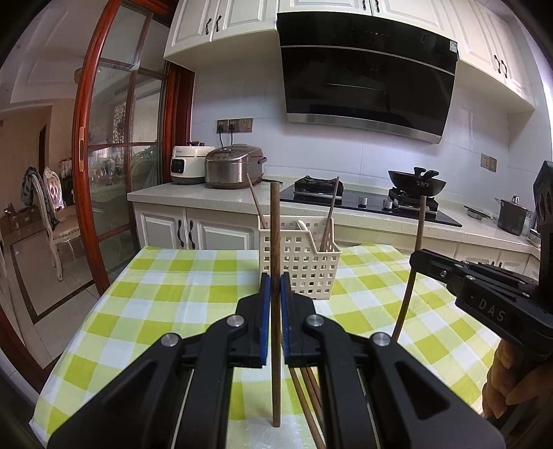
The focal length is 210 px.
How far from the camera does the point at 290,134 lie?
3.905 ft

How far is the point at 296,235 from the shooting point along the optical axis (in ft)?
1.125

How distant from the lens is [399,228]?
626 millimetres

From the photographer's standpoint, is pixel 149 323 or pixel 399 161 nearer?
pixel 149 323

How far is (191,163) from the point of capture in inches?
42.03

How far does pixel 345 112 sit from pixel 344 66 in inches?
9.99

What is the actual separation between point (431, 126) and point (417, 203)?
0.495m

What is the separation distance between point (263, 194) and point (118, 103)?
1025mm

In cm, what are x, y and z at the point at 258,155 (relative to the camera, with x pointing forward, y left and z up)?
(106.1, 8.8, 37.3)

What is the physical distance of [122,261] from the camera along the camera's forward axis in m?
1.076

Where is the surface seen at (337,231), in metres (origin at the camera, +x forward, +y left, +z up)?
(0.704, -0.211, -0.014)

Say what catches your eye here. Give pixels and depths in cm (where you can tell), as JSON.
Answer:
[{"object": "upright wooden chopstick", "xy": [274, 248]}, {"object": "table", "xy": [166, 297], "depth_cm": 36.8}, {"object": "white slotted basket", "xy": [299, 263], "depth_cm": 36.2}]

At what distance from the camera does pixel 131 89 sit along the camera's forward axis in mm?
863

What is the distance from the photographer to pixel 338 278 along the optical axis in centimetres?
47.3

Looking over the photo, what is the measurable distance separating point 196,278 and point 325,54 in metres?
1.062

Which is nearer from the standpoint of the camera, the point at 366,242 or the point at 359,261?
the point at 359,261

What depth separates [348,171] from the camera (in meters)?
1.170

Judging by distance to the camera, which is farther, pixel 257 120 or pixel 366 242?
pixel 257 120
